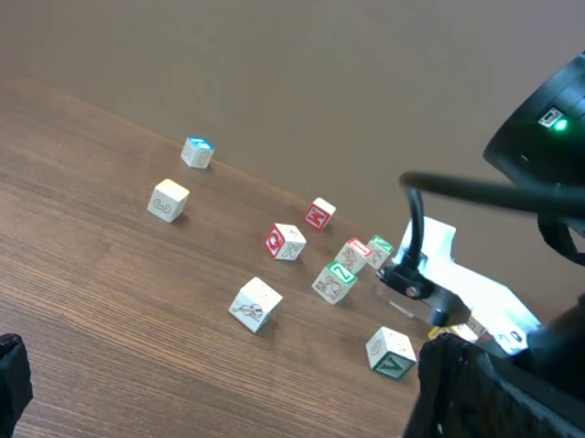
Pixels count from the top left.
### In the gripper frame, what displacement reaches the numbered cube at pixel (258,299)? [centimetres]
right by 2.2 / down by 14.8 / forward by 20.8

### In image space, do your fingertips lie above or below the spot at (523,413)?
above

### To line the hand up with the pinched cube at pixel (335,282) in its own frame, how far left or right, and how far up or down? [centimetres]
right by 10.7 / down by 18.7

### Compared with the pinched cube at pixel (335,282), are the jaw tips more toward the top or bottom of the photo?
bottom

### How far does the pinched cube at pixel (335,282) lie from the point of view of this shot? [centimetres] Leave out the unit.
43.2

